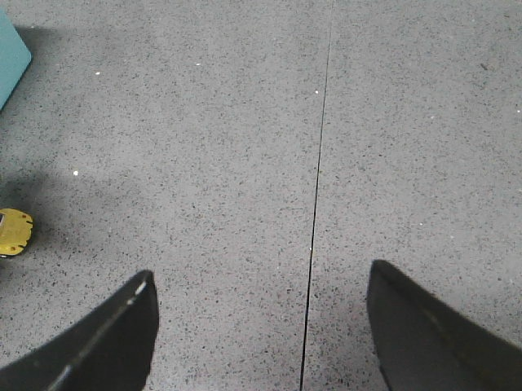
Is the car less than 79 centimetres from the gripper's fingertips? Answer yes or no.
Yes
